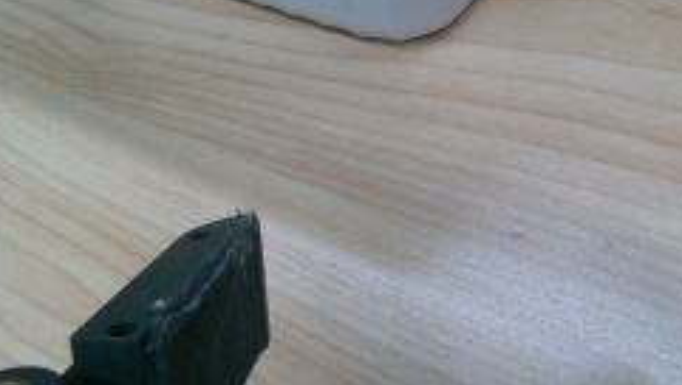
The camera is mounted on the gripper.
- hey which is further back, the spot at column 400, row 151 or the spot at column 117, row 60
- the spot at column 117, row 60
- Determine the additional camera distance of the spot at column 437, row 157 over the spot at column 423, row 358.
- 26 millimetres
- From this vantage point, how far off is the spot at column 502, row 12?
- 169 millimetres
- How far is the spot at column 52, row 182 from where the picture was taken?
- 164 millimetres
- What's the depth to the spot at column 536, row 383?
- 113 millimetres
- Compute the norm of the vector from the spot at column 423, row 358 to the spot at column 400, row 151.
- 52 millimetres
